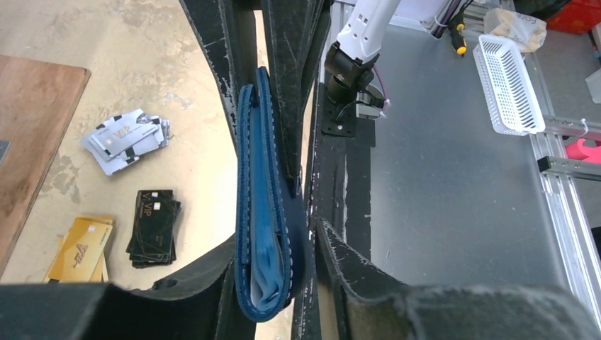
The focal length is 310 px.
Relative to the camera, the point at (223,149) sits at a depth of 567 millimeters.
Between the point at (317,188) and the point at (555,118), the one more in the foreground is the point at (317,188).
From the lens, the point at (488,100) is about 721 millimeters away.
